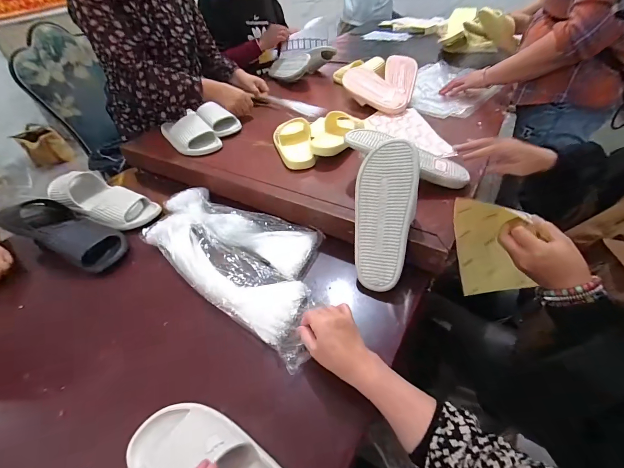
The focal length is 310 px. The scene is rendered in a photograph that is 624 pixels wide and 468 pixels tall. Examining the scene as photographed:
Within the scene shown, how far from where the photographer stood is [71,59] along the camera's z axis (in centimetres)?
153.0

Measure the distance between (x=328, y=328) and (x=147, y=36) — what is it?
1019mm

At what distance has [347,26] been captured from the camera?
2382mm

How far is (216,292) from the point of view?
0.582 m

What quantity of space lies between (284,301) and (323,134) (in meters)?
0.485

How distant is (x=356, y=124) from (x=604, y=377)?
26.99 inches

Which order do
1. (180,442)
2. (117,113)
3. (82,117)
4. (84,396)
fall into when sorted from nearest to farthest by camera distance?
(180,442) → (84,396) → (117,113) → (82,117)

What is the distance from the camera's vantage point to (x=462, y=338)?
751 mm

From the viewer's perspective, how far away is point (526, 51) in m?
0.834

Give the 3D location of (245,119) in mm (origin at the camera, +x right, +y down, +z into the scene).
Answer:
(-219, -374, 1004)

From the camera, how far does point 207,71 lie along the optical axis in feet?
3.907

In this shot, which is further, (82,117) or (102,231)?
(82,117)

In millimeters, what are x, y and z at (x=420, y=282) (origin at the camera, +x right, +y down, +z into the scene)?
(204, 91, 575)

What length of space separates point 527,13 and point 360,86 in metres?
0.694

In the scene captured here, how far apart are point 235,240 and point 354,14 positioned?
238.9cm

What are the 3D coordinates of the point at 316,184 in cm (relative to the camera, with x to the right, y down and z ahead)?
(1.2, -12.1, 74.3)

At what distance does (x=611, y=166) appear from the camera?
0.530 m

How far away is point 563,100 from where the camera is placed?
0.899m

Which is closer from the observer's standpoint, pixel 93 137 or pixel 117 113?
pixel 117 113

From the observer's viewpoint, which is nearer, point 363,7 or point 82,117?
point 82,117

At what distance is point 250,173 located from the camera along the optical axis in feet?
2.665

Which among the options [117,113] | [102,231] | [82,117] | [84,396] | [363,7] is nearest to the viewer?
[84,396]

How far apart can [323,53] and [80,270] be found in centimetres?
118.0
